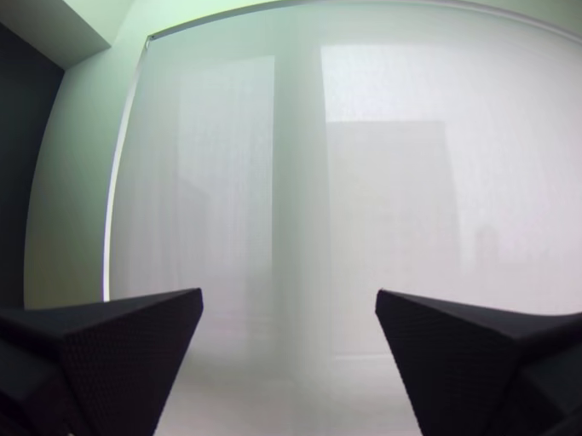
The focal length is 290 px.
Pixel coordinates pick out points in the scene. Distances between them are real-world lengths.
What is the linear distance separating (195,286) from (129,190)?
13.42 inches

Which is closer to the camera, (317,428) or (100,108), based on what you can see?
(317,428)

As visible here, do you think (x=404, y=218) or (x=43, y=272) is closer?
(x=404, y=218)

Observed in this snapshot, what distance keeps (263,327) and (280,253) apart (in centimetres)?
16.9

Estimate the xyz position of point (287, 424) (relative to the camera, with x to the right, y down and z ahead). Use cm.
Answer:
(-0.7, 47.9, 56.1)

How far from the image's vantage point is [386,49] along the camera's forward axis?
67.7 cm

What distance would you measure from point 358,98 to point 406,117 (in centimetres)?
12.7

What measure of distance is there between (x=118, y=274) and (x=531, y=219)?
108.5 cm

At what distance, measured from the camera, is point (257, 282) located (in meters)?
0.633

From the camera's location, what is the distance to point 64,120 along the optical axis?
0.863 metres

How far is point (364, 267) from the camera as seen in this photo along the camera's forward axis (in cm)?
59.9

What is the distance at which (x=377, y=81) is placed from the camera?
2.185 feet

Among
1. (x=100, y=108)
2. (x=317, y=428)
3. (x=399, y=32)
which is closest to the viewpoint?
(x=317, y=428)

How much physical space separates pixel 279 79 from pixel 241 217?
0.375 metres

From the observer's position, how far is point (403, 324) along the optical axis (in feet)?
0.283

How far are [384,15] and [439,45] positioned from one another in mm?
188

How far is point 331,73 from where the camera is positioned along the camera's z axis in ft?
2.265

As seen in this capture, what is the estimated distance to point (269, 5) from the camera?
75.9cm

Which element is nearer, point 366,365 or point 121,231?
point 366,365

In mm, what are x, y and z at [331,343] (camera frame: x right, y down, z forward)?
(86, 268, 583)

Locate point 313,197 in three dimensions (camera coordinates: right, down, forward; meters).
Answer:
(0.049, -0.046, 0.643)

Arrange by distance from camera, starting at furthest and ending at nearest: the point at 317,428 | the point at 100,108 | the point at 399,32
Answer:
the point at 100,108
the point at 399,32
the point at 317,428

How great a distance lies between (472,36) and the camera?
0.642 m
